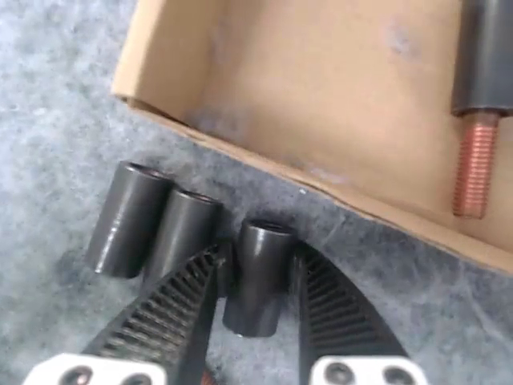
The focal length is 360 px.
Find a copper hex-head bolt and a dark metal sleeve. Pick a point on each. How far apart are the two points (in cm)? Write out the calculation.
Copper hex-head bolt: at (479, 123), depth ≈ 11.4 cm
Dark metal sleeve: at (127, 224), depth ≈ 12.3 cm
Difference across the image ≈ 11.8 cm
Depth difference = 12.3 - 11.4 = 0.9 cm
Distance = √(difference across the image² + depth difference²) = √(11.8² + 0.9²) = 11.8 cm
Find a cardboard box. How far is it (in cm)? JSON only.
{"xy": [325, 94], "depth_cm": 12.8}
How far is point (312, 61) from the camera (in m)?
0.128
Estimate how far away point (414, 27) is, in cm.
12.5
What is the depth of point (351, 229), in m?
0.131
